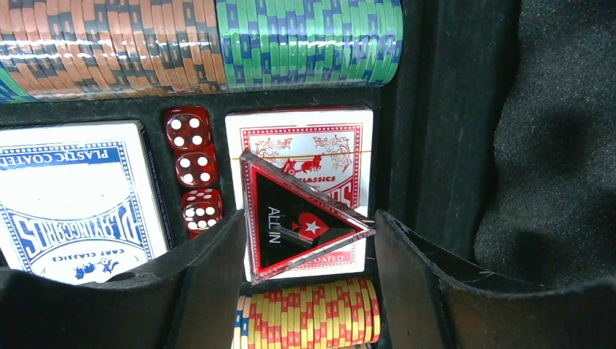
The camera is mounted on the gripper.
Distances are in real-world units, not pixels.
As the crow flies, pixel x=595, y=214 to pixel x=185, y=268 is 13.3cm.
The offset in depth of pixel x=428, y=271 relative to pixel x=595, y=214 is -3.1cm.
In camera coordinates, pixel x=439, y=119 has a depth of 12.7cm.
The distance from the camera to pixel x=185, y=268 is 7.9cm.
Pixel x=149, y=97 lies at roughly 12.9cm from the camera.
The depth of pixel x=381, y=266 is 12.0cm.
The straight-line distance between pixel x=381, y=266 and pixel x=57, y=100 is 13.8cm.
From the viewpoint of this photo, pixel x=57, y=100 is 11.8cm away.
